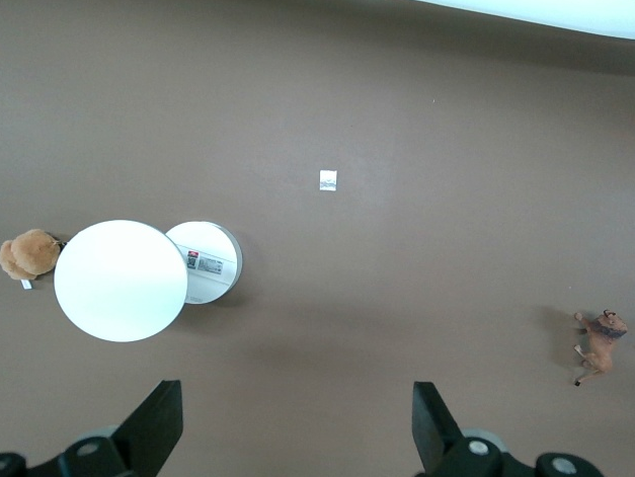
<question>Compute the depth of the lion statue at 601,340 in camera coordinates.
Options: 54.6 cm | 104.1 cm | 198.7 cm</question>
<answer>54.6 cm</answer>
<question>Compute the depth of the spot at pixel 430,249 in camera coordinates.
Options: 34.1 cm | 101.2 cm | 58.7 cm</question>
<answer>58.7 cm</answer>
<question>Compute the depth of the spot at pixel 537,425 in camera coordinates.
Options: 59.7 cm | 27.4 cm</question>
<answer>59.7 cm</answer>
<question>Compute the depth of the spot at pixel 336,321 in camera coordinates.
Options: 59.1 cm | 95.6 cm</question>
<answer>59.1 cm</answer>
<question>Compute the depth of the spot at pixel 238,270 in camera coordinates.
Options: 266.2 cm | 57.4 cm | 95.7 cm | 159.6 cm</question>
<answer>57.4 cm</answer>
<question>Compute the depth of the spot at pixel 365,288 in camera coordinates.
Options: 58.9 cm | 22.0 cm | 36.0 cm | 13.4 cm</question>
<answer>58.9 cm</answer>
